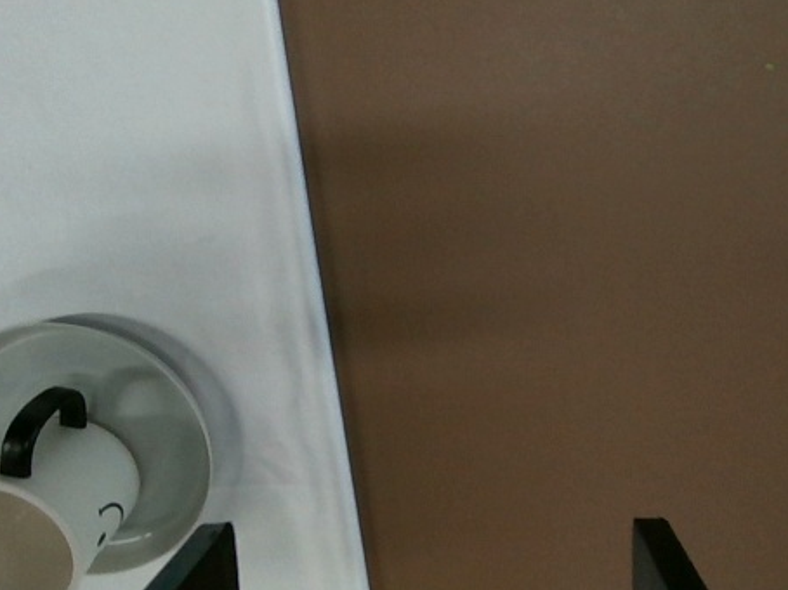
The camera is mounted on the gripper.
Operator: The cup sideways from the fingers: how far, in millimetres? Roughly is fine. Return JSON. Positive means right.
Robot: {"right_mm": -254}
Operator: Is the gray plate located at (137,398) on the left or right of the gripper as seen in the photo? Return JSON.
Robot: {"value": "left"}
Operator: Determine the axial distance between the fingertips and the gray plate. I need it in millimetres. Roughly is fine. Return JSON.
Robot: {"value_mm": 277}
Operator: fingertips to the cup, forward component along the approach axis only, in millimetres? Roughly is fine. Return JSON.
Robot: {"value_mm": 209}
